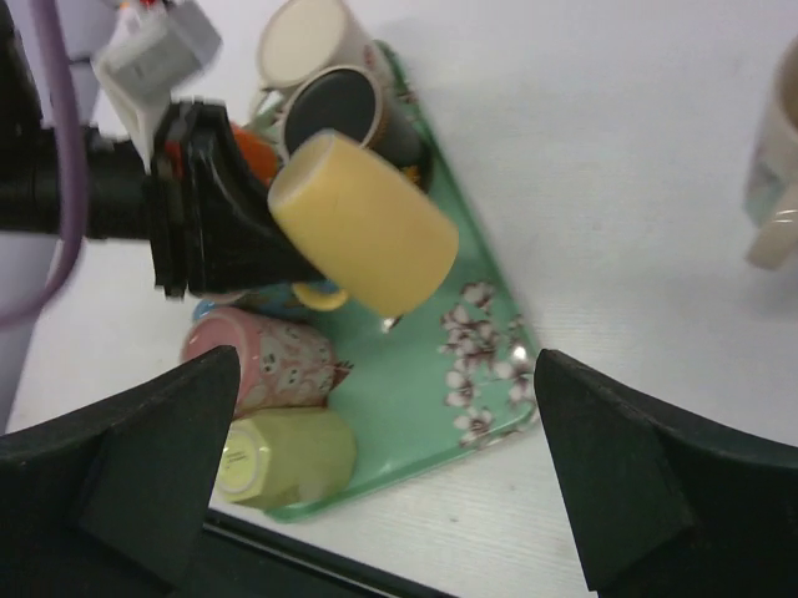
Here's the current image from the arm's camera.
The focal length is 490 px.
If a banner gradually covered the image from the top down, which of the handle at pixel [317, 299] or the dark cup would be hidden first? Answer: the dark cup
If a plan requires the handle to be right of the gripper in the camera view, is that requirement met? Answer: no
